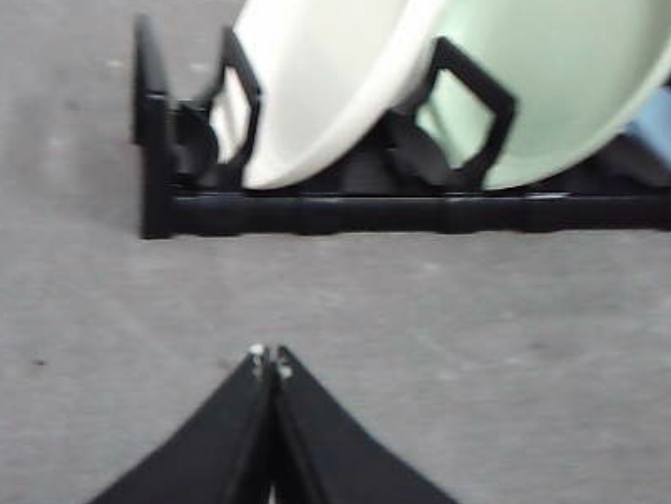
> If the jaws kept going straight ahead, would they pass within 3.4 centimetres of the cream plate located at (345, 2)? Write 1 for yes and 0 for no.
0
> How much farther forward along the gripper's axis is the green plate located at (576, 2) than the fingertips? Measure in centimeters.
34.0 centimetres.
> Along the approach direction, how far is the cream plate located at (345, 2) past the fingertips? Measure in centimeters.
31.9 centimetres.
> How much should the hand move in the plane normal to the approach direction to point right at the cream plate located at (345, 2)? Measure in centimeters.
Right 4.2 centimetres, then up 3.7 centimetres.
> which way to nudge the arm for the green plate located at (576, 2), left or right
Right.
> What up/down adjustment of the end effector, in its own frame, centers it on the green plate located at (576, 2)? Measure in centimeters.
Up 3.5 centimetres.
